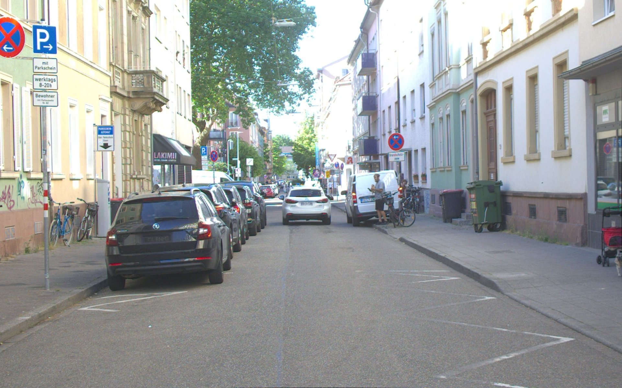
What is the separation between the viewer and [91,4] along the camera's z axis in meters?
31.9

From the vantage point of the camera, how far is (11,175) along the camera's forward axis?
22.6m

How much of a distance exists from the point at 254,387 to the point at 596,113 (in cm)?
1436

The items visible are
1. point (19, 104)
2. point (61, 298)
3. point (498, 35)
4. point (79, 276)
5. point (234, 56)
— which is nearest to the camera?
point (61, 298)

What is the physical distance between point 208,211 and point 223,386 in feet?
26.2

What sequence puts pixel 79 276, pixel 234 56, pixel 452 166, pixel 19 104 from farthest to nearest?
pixel 234 56 → pixel 452 166 → pixel 19 104 → pixel 79 276

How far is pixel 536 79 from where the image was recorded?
26621mm

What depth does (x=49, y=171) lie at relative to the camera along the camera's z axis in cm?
2632

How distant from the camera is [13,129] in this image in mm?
23618

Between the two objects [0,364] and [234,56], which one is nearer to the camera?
[0,364]

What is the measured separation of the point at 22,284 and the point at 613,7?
11.5m

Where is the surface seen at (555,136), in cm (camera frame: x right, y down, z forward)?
(549, -118, 2467)

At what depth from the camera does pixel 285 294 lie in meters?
15.3

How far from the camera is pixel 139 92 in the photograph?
3942 centimetres

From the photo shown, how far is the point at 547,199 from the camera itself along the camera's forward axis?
25.4m

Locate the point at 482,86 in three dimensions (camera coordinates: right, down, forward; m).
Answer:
(5.34, -3.16, 34.11)

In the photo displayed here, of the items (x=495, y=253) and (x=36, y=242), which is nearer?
(x=495, y=253)

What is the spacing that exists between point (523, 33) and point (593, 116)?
706 centimetres

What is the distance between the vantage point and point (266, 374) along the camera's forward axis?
29.5 feet

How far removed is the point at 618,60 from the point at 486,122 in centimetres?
1541

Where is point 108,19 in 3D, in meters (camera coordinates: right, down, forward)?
(-6.27, -5.29, 34.68)

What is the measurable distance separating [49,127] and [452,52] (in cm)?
1763
